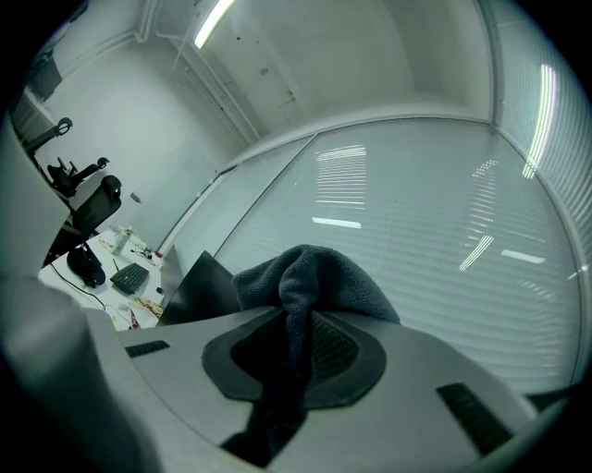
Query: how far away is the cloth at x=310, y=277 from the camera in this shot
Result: It's about 3.7in away.
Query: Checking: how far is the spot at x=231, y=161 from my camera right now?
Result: Roughly 98.6in from the viewpoint.
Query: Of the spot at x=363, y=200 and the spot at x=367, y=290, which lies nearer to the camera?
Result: The spot at x=367, y=290 is nearer.
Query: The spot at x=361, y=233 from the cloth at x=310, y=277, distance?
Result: Estimated: 11.9in.
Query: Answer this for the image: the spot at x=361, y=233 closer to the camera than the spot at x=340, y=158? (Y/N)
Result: Y
